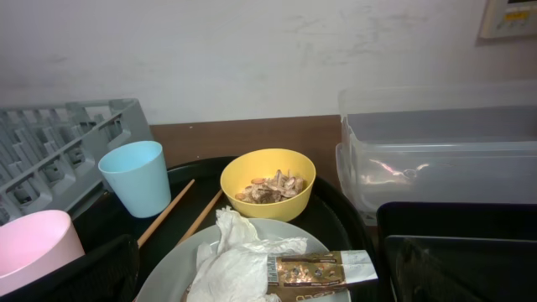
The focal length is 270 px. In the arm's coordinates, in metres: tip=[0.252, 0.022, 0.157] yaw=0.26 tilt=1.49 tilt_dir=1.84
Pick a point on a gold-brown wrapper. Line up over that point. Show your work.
Gold-brown wrapper: pixel (315, 271)
Where the gripper would land: below the picture
Offset right in the picture ~ 0.027 m
Offset up in the picture ~ 0.081 m
Picture right, in the arm's axes = (cos(yaw), sin(yaw)) = (cos(0.26), sin(0.26)) = (0.966, 0.257)
Picture up, in the arm's axes = (-sin(yaw), cos(yaw)) = (-0.257, 0.966)
Move = offset right * picture right + offset up * picture up = 0.027 * (0.966, 0.257) + 0.081 * (-0.257, 0.966) = (0.005, 0.085) m
Target = tip + move = (0.252, 0.022) + (0.005, 0.085) = (0.257, 0.107) m
Length of the move = sqrt(0.005**2 + 0.085**2) = 0.085 m
Lined up to begin with (within 0.02 m)? 0.085 >= 0.02, so no
